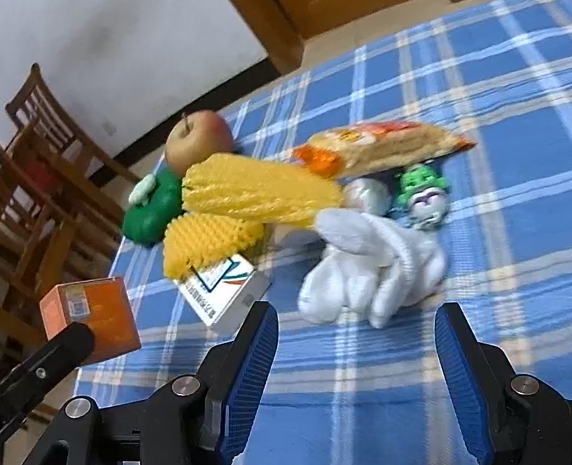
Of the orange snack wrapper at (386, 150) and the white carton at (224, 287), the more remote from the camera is the white carton.
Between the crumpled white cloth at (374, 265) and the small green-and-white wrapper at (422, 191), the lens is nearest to the crumpled white cloth.
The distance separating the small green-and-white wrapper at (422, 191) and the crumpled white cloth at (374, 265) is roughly 3 in.
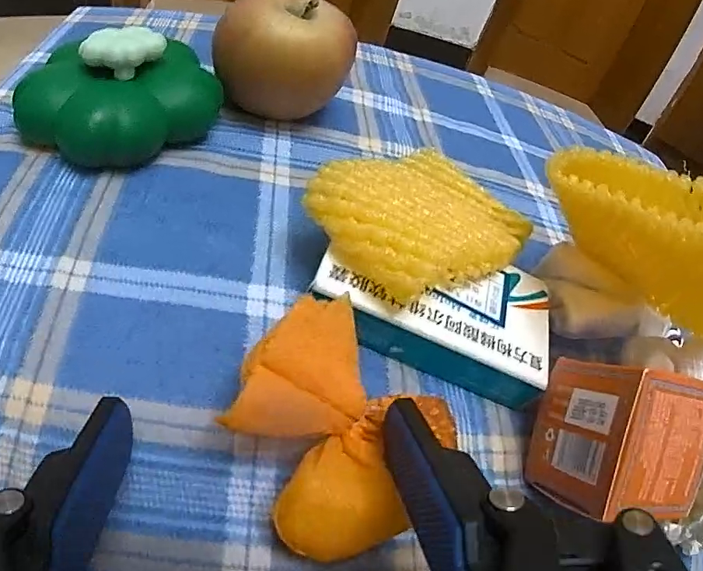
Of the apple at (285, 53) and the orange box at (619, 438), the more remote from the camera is the apple.
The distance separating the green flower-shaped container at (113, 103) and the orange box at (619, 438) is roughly 8 in.
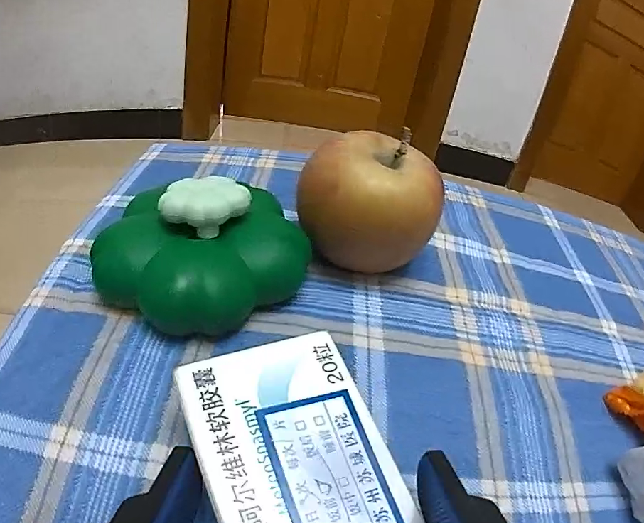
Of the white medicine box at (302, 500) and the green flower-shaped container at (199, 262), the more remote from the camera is the green flower-shaped container.
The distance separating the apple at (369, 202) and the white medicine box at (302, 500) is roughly 5 in.
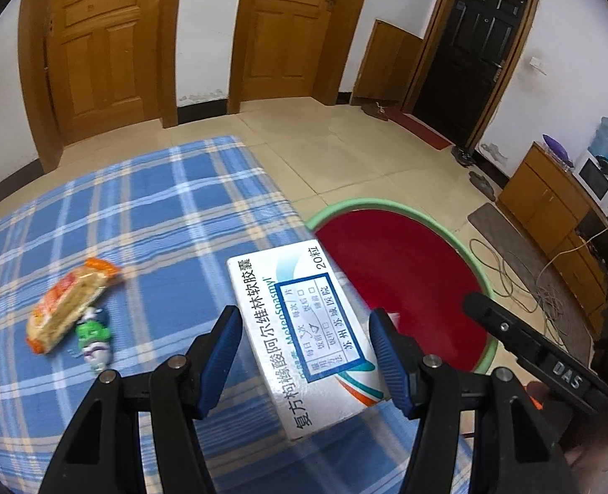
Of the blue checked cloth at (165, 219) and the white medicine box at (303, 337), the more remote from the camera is the blue checked cloth.
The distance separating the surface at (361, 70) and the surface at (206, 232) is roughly 90 in.
